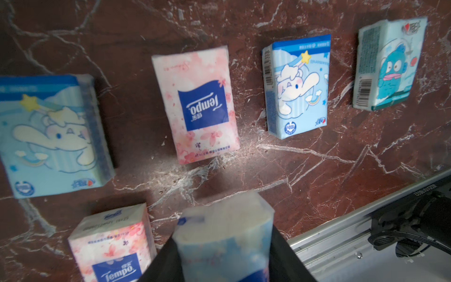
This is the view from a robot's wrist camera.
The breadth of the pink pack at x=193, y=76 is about 4.9cm.
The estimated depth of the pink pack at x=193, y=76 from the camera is 10.8cm.
